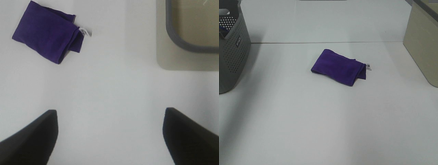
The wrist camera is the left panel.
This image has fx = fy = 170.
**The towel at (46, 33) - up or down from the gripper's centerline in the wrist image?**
up

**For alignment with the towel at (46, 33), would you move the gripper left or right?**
left

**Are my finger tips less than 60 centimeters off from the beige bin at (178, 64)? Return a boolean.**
true

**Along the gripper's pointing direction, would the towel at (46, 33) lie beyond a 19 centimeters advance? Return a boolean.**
true

